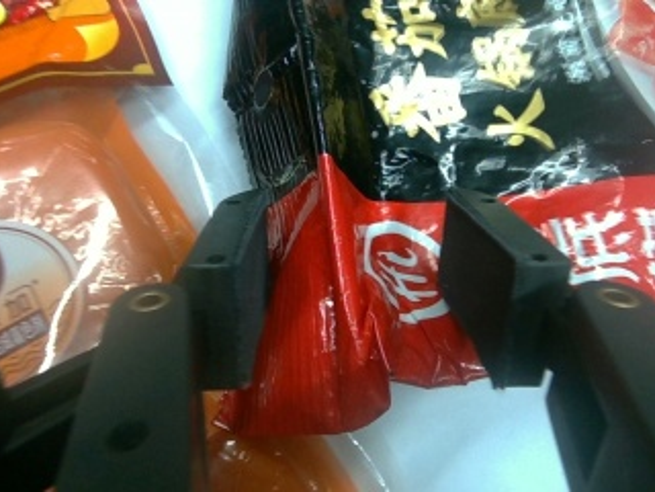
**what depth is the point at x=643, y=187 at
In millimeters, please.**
111

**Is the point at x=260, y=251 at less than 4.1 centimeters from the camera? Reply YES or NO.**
NO

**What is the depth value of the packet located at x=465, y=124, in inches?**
4.7

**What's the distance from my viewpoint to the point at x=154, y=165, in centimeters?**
11.5

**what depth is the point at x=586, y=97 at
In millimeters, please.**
121

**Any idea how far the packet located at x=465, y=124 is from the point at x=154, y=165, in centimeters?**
8.4

